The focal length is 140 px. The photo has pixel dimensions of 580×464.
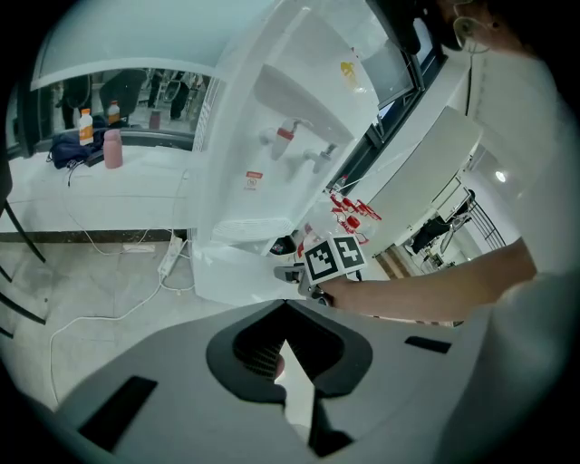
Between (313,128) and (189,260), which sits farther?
(189,260)

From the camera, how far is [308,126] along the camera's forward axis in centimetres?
20.8

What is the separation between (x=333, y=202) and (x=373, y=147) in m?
1.014

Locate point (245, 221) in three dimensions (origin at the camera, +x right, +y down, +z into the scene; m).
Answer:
(-0.103, -0.024, 0.323)

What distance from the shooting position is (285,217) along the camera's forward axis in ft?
1.331

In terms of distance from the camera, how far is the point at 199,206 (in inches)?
7.93

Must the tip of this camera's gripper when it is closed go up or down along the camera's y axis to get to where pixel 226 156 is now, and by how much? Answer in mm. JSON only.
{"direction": "up", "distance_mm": 156}

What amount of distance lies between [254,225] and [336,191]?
3.056ft

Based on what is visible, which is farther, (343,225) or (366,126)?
(343,225)

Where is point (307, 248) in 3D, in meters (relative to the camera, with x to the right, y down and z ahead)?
(0.034, 0.030, 0.233)

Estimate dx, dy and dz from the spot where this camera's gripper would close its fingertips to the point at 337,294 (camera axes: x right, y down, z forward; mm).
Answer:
(74, 51, 96)

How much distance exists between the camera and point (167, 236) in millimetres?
553

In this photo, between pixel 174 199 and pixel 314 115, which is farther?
pixel 174 199

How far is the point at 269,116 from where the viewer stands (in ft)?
0.551

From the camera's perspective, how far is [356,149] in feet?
4.134

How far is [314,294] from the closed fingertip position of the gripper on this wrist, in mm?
135

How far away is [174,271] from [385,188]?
66.29 inches

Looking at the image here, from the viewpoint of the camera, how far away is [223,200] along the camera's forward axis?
24.8cm

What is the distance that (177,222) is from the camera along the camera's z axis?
52.9cm

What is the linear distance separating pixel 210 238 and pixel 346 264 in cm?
26.8

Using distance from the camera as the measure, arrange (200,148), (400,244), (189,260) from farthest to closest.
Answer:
1. (400,244)
2. (189,260)
3. (200,148)

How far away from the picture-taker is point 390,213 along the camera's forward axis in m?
1.100

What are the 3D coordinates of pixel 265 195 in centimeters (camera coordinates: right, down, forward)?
(-4.9, -8.2, 30.2)

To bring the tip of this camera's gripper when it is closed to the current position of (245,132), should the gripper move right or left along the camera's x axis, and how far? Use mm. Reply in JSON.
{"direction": "left", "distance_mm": 71}

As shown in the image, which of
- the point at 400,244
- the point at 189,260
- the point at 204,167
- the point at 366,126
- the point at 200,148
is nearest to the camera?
the point at 204,167

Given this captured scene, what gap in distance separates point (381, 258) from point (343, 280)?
2.033m

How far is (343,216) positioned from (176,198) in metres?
0.752
